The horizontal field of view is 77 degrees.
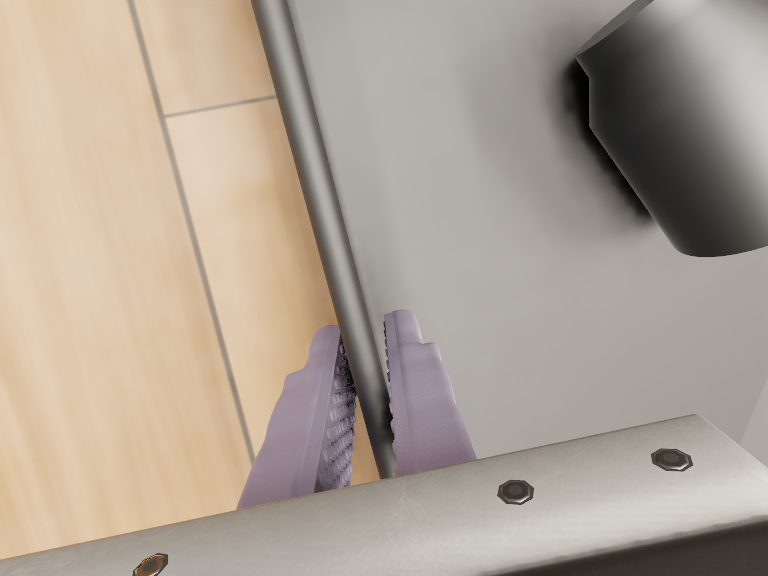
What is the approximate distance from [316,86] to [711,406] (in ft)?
0.760

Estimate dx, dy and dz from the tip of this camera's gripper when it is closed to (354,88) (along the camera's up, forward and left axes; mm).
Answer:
(101, 7, 6)

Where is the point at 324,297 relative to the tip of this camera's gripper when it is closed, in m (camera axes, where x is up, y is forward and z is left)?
(0.018, 0.026, 0.021)

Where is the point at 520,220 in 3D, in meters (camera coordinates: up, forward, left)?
(0.029, 0.207, -0.058)

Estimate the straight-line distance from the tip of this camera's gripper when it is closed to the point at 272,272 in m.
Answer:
0.055

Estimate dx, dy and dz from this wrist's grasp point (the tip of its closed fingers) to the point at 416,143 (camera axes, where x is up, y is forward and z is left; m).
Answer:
(0.081, 0.013, -0.018)

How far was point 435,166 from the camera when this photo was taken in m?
0.199

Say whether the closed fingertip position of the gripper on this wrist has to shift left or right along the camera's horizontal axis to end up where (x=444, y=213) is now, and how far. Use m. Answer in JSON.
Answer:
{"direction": "right", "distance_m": 0.031}

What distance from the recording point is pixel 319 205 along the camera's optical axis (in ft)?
0.380

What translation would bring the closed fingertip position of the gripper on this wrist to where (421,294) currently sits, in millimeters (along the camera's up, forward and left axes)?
(20, 22, -21)

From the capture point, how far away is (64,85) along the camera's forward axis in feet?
0.610

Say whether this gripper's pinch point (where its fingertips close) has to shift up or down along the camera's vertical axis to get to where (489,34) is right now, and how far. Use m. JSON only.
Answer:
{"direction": "up", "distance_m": 0.124}

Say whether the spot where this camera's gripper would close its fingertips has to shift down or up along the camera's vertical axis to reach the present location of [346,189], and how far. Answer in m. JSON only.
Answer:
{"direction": "up", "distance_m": 0.062}

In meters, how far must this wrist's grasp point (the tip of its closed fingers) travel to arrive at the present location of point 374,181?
0.067

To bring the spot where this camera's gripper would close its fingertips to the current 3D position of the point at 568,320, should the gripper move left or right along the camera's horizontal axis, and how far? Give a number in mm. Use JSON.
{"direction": "right", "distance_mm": 88}

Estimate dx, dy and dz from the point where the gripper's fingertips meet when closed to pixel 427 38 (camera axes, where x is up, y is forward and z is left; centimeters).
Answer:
(12.1, 0.7, -2.2)

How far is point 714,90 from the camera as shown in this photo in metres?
0.142

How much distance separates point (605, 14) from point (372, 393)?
18.3 centimetres

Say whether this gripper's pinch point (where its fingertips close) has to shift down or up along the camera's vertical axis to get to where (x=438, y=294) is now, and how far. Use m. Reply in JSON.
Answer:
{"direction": "up", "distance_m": 0.020}

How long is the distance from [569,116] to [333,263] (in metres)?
0.140
